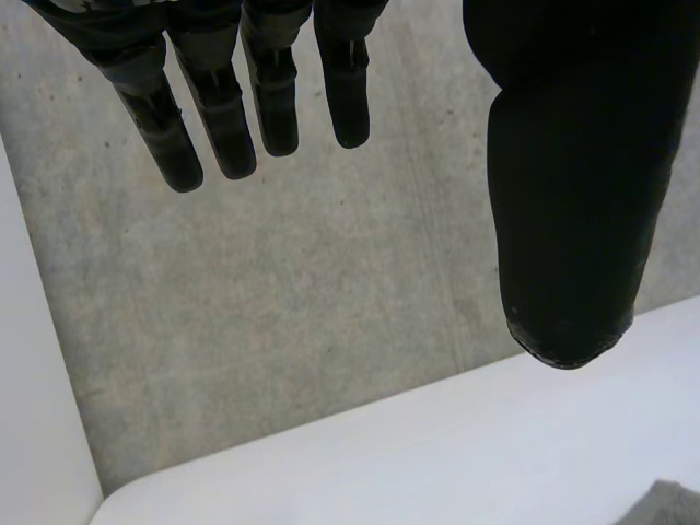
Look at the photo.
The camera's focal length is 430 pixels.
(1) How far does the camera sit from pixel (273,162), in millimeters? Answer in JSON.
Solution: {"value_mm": 647}
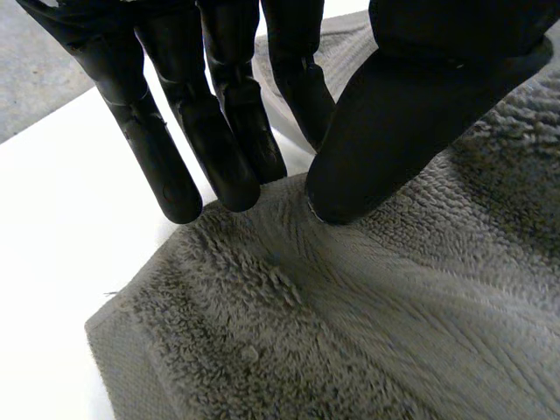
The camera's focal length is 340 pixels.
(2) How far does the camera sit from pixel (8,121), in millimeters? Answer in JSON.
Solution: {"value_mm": 453}
